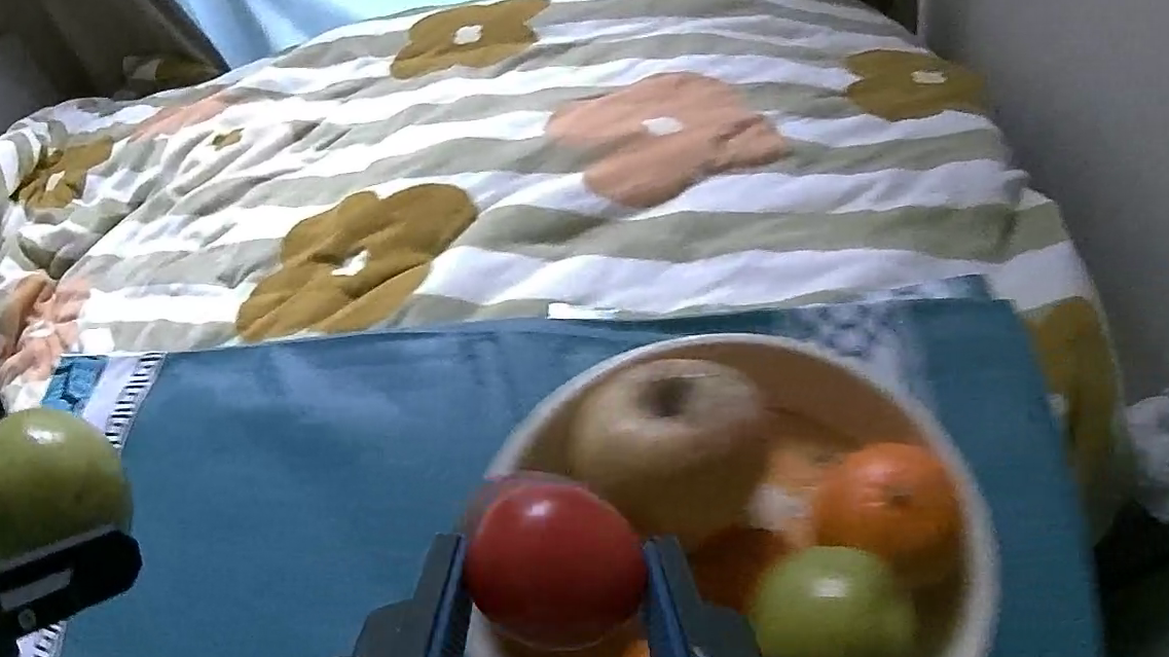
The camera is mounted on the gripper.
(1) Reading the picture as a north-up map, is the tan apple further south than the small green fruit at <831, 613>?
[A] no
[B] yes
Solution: [A]
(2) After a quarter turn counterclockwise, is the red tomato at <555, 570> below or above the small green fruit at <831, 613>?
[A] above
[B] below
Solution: [B]
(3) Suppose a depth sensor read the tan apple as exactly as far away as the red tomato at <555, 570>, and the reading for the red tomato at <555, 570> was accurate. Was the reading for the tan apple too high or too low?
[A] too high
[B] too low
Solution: [B]
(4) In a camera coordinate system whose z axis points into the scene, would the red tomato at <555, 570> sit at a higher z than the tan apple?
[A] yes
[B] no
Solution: [B]
